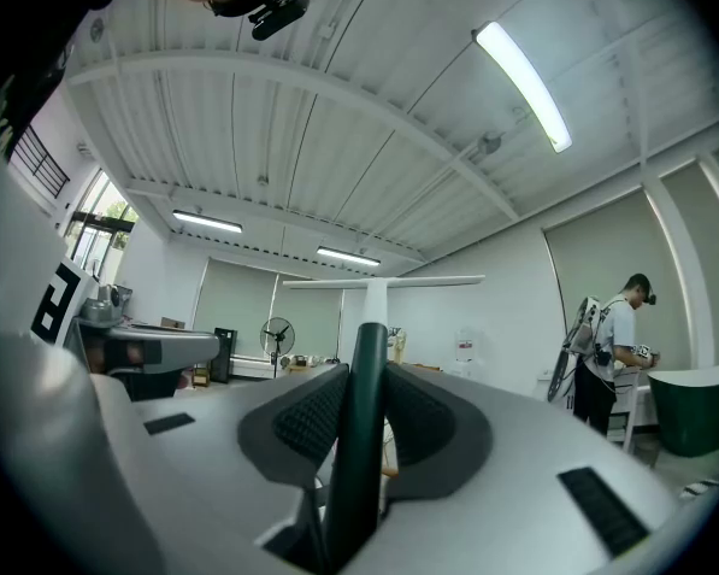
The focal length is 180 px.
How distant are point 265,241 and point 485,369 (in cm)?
438.3

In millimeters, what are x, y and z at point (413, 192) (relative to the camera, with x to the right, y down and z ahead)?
(630, -1122, 1919)

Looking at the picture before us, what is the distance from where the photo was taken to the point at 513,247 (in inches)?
78.01

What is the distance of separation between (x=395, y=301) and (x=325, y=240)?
216.5cm

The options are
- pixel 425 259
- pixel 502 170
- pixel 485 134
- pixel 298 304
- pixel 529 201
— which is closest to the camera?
pixel 485 134

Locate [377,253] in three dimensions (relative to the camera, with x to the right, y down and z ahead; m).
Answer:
(0.361, -0.680, 3.595)

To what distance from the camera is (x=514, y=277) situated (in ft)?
6.35

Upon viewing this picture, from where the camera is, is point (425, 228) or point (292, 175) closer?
point (292, 175)

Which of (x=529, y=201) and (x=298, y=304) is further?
(x=298, y=304)

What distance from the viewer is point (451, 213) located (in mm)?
2207

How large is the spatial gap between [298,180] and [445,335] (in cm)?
314.0

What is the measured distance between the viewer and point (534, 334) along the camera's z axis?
1605 mm

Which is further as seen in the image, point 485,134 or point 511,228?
point 511,228

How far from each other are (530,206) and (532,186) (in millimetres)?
275

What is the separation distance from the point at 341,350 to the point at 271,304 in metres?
1.94

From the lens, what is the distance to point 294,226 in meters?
2.44

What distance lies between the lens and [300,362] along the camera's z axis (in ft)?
12.32

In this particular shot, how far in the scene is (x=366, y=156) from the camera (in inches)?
59.44

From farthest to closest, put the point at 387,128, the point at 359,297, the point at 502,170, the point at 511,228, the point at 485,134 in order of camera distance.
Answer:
the point at 359,297 → the point at 511,228 → the point at 502,170 → the point at 387,128 → the point at 485,134

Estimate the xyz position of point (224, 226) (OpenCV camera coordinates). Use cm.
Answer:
(-190.0, -83.1, 216.5)

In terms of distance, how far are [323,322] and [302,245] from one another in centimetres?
187.5

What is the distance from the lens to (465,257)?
270.6 cm

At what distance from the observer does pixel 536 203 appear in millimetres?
1509
